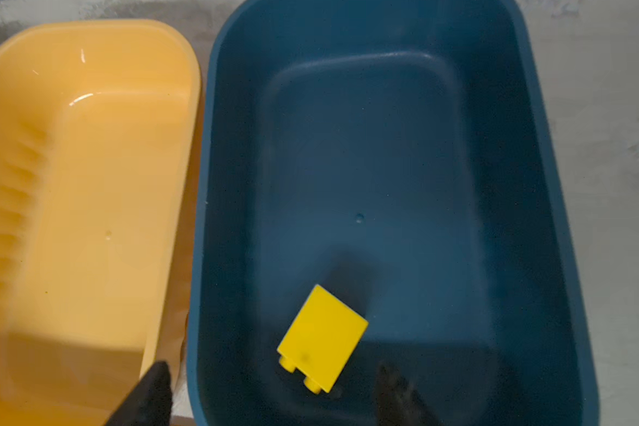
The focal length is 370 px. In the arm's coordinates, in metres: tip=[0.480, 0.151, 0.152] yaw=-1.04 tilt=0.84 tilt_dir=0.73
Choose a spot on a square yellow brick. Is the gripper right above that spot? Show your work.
Square yellow brick: at (328, 327)
Going straight down, the gripper lands at: (312, 359)
Offset right in the image ≈ 0.008 m
Offset up in the image ≈ 0.014 m
Image right, in the arm's axes = (cos(yaw), sin(yaw)) = (cos(-1.04), sin(-1.04)) = (0.506, -0.862)
Image up, in the arm's axes = (-sin(yaw), cos(yaw)) = (0.862, 0.506)
Move = offset right × image right + offset up × image up = 0.008 × (0.506, -0.862) + 0.014 × (0.862, 0.506) = (0.016, 0.000) m
New position = tip + move = (0.480, 0.151) + (0.016, 0.000) = (0.496, 0.151) m
Distance to move = √(0.016² + 0.000²) = 0.016 m
Lined up (within 0.02 m)? 0.016 < 0.02, so yes
